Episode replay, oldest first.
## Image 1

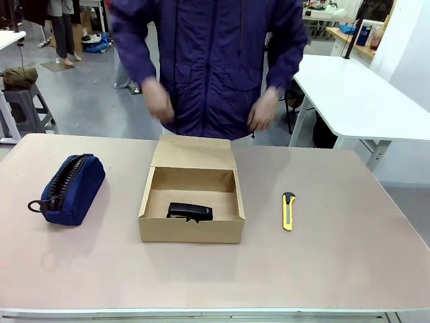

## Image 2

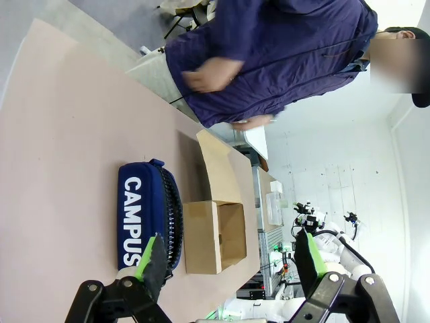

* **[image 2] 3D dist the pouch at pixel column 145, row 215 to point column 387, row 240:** 147.0 inches
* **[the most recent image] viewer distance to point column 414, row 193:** 101.3 inches
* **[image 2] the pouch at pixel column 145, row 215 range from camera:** 15.3 inches
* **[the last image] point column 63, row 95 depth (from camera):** 13.0 inches
